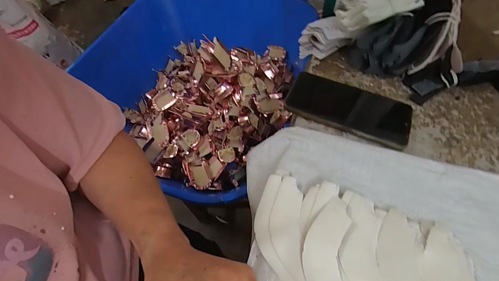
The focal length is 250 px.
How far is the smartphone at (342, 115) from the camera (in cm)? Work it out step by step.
Edges: (290, 89), (410, 130)
Physical span across the view ≈ 17.6 cm
Apparent span = √((410 - 290)² + (130 - 89)²) = 127 px
Depth = focal length × physical span / apparent span = 250 × 17.6 / 127 = 34.6 cm
